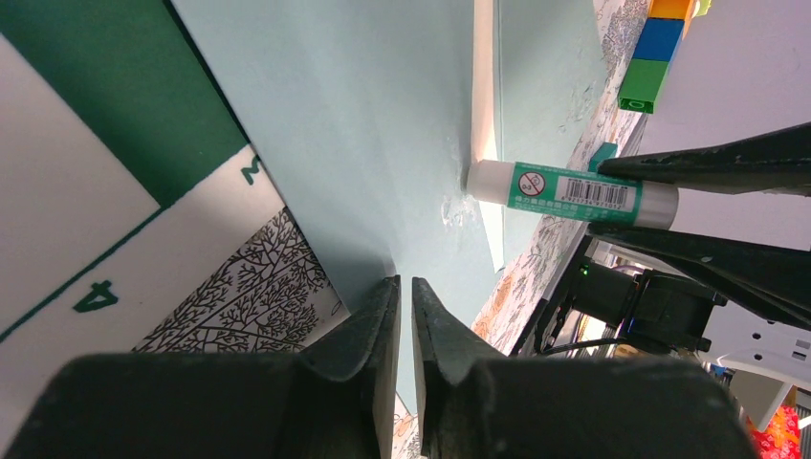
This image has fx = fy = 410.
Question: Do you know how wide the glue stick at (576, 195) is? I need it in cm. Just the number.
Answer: 1.8

